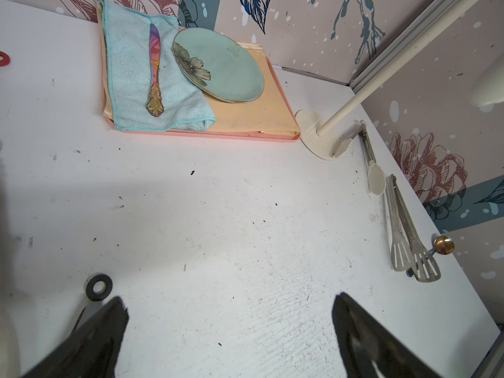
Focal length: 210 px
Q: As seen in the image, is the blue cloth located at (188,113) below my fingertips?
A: no
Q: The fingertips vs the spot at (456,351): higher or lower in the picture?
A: higher
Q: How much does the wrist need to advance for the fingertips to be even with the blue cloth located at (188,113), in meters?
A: 0.271 m
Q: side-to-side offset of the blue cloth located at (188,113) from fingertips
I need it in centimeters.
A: 5.7 cm left
